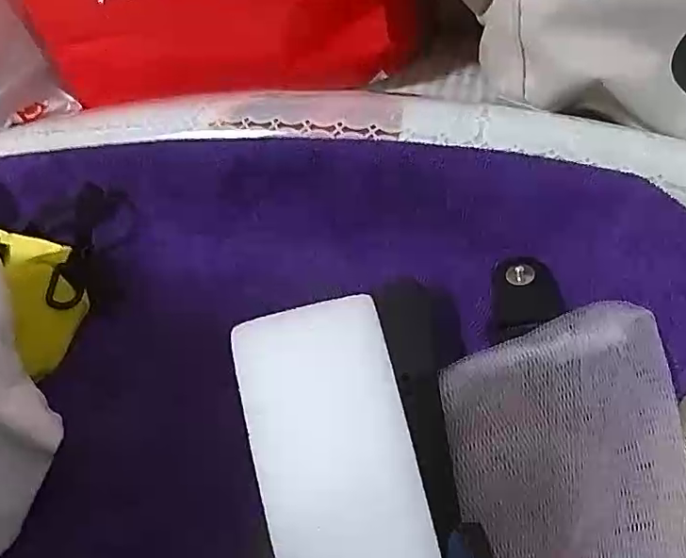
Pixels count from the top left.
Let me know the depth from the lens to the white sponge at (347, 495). 10.4 centimeters
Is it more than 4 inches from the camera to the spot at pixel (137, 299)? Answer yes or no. yes
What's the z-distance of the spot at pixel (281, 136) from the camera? 22.6 centimeters
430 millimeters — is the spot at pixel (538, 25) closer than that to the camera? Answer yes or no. yes
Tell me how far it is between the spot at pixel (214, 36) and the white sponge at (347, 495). 26.5 centimeters
